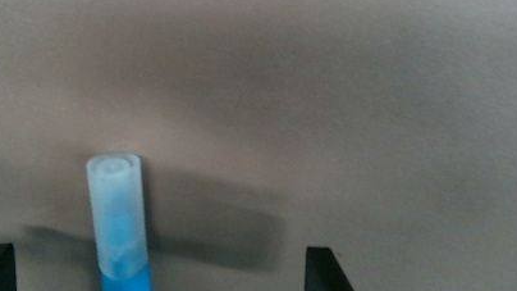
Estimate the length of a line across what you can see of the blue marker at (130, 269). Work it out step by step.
Physical span ≈ 1.5 cm
Edge pixels: (101, 272), (148, 268)
Apparent span = √((148 − 101)² + (272 − 268)²) = 47 px
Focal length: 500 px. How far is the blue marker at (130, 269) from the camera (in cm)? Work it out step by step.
Distance from the camera = focal length × physical span / apparent span = 500 × 1.5 / 47 = 16.0 cm
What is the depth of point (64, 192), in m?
0.155
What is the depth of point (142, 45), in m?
0.141
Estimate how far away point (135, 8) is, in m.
0.138
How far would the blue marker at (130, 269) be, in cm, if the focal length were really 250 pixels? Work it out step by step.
Distance from the camera = focal length × physical span / apparent span = 250 × 1.5 / 47 = 8.0 cm
